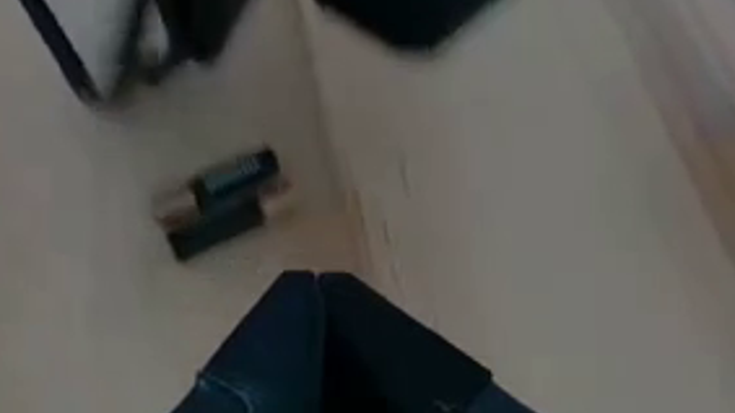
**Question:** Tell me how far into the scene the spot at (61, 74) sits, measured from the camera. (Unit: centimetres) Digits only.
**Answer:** 29.3

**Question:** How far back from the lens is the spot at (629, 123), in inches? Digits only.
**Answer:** 12.0

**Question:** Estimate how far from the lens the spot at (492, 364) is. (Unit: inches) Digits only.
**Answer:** 9.9

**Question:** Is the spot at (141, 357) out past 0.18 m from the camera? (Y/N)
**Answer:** Y.

